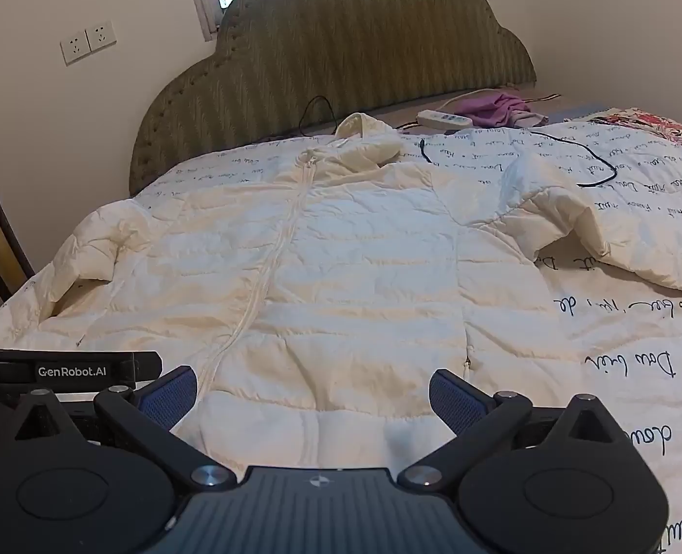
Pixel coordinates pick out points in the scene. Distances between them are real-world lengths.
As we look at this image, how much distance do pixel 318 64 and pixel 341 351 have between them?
116.4cm

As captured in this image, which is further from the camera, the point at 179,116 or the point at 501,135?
the point at 179,116

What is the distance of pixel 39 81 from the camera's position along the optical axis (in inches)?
26.93

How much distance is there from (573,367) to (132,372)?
27.4 cm

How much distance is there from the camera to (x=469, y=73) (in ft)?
4.781

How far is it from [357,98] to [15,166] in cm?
120.7

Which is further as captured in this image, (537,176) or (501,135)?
(501,135)

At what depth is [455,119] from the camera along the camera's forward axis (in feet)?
3.064

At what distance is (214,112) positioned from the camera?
1.002 m

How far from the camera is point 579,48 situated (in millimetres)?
1414

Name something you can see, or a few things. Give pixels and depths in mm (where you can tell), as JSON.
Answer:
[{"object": "bed", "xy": [624, 329], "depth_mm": 220}, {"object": "white power strip", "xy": [444, 119], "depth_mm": 940}, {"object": "black cable", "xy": [615, 172]}, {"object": "wall socket", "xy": [94, 40], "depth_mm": 734}, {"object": "purple cloth", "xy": [502, 107], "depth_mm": 894}]

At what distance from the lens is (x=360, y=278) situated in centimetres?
31.5

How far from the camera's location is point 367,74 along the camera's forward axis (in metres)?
1.212

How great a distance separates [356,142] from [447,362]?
471mm

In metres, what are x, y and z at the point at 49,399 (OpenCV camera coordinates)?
(-0.073, 0.031, 0.066)

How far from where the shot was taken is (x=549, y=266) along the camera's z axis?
30.3 centimetres

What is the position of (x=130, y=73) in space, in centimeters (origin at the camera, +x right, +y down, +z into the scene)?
(-63.1, -63.4, 84.8)

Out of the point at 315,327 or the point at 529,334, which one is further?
the point at 315,327
